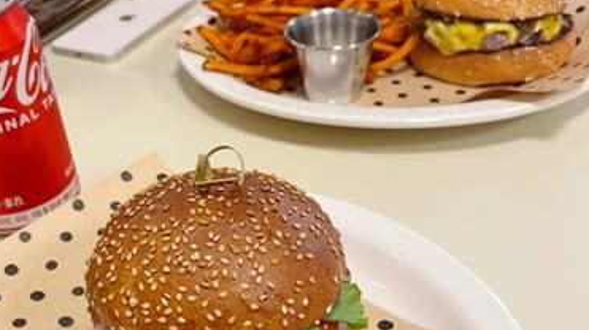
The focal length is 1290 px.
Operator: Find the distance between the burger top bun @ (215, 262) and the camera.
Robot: Relative to the camera, the burger top bun @ (215, 262) sits at a depth of 52.1 centimetres.
